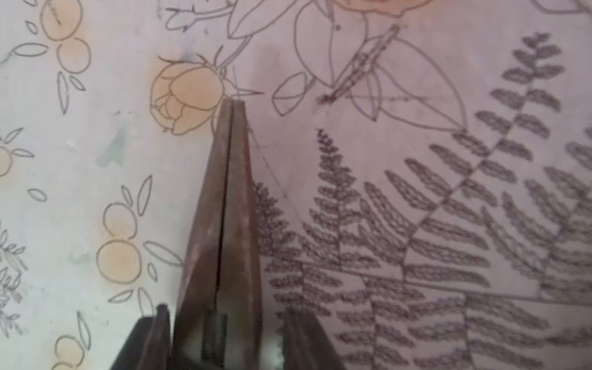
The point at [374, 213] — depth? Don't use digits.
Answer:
Ten centimetres.
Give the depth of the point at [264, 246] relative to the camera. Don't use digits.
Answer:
Ten centimetres.
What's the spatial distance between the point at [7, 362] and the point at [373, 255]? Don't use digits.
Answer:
Ten centimetres.
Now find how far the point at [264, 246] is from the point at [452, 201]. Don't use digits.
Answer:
Four centimetres.
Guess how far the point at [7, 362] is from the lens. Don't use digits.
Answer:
Twelve centimetres.
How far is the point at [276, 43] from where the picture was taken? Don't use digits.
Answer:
Nine centimetres.
